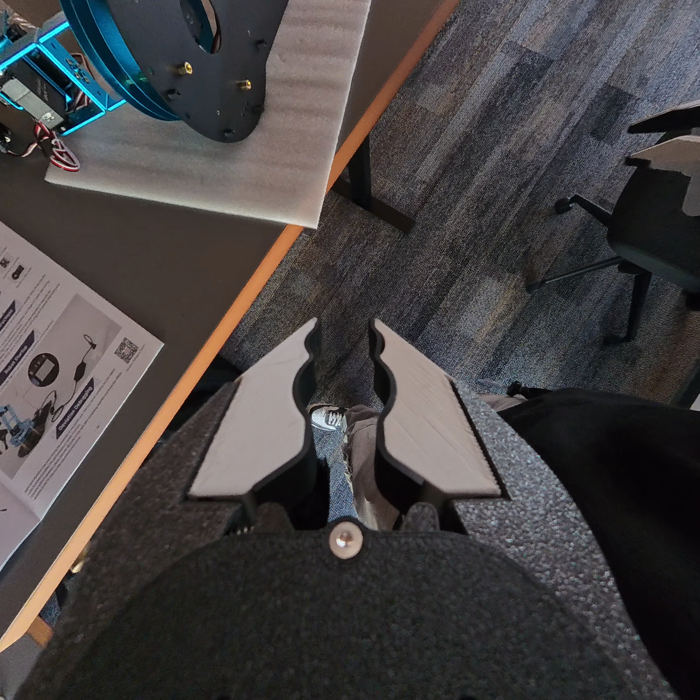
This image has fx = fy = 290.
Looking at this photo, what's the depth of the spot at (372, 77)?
Looks like 30.1 cm.
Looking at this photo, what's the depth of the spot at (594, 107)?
Looks like 136.2 cm.
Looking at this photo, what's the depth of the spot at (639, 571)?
Looks like 17.5 cm.
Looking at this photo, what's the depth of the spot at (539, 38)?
Looks like 141.8 cm.
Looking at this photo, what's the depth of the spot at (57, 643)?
Looks like 4.3 cm.
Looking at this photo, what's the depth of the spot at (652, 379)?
Looks like 122.9 cm.
